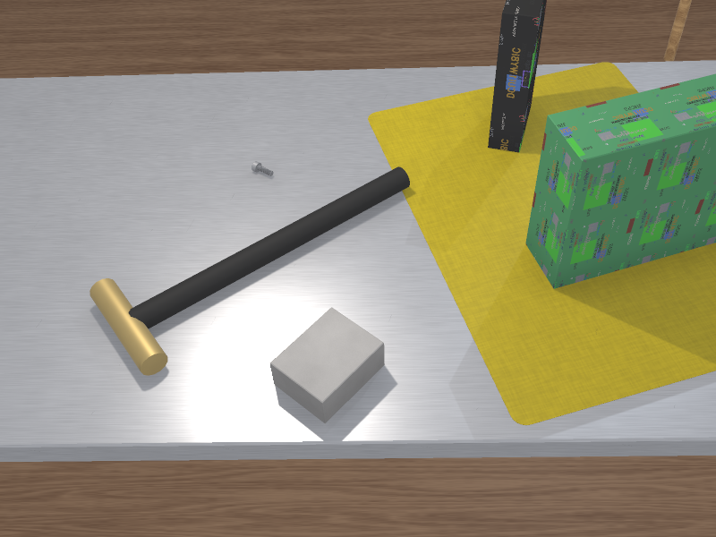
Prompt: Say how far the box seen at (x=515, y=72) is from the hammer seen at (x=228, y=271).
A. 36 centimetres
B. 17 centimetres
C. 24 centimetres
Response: A

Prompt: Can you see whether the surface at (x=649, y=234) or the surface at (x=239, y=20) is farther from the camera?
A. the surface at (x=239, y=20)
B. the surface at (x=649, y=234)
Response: A

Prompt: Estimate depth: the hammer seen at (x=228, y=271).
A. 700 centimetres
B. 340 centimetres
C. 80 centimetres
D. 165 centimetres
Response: C

